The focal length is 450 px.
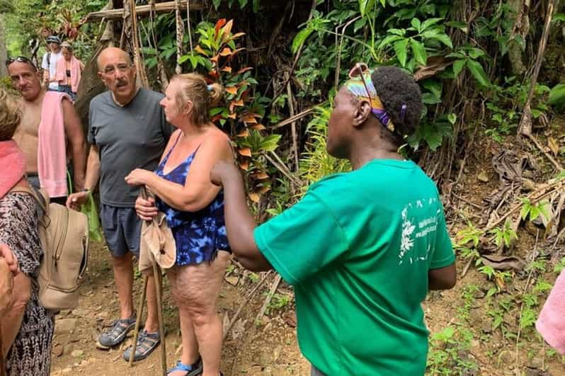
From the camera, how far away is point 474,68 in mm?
3398

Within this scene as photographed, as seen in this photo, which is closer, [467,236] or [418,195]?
[418,195]

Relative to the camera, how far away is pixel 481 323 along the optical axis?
10.2 feet

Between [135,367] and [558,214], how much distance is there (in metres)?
3.27

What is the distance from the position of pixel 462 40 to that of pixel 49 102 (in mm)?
3237

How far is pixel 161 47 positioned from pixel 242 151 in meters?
1.47

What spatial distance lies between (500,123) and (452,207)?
0.92 metres

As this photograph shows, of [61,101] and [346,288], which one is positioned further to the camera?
[61,101]

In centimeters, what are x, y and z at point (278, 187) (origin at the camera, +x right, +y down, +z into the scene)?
(-4, -1, 441)

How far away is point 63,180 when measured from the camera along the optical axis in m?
3.31

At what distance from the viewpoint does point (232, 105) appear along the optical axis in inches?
156

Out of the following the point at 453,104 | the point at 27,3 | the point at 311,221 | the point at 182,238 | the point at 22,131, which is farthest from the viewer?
the point at 27,3

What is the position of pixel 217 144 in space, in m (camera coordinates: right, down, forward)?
(-0.35, -0.24, 2.43)

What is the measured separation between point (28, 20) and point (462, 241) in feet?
44.1

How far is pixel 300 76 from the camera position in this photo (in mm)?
4230

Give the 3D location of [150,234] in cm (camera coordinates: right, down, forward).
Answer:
(-75, 27, 256)

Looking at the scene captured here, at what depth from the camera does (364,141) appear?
4.53 ft

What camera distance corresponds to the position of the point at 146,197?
101 inches

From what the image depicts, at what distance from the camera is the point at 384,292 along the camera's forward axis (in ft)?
4.43

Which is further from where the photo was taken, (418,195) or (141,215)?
(141,215)

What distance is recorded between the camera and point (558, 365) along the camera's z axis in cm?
281

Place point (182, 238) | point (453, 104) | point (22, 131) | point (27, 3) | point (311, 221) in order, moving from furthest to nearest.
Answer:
point (27, 3)
point (453, 104)
point (22, 131)
point (182, 238)
point (311, 221)

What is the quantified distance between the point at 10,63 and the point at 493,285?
149 inches
